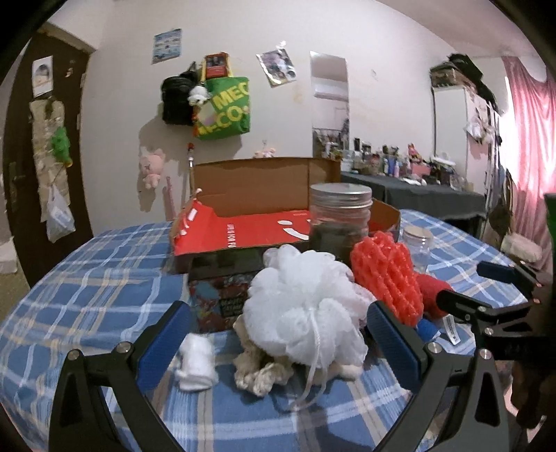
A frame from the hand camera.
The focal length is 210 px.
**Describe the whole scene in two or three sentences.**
A pile of mixed items, including a large white bundle and a red one, sits on a blue and white striped cloth in a room with white walls. Behind it are a red open area with a brown back panel and a silver cylinder, with bags hanging above. Dark gripper parts show at the bottom and right edges, and a pink curtain hangs on the right.

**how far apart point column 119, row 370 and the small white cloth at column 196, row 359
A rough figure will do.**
Just about 9cm.

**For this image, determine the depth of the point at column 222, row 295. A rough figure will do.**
17cm or so.

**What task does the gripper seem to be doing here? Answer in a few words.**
Perhaps picking up or sorting piled items.

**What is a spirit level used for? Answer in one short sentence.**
It shows whether a surface is perfectly horizontal or vertical.

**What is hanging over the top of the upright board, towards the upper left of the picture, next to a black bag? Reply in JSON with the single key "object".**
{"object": "green patterned bag"}

